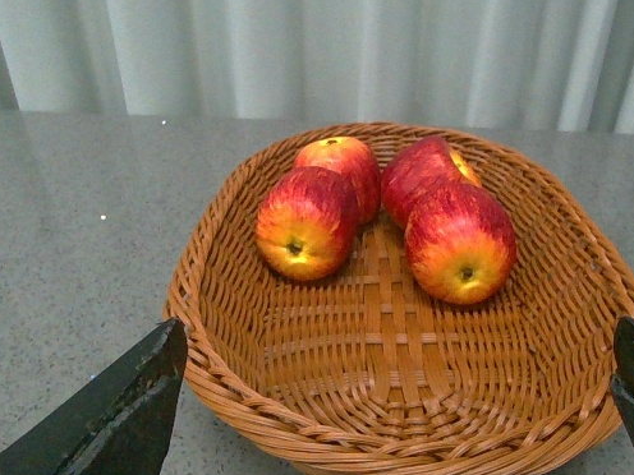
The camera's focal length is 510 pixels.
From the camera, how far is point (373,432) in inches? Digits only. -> 9.3
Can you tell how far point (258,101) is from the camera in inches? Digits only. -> 25.7
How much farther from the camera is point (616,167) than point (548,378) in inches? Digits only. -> 10.8
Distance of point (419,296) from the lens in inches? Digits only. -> 12.7
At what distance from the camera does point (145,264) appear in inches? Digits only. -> 14.9
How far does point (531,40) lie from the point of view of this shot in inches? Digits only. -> 23.5
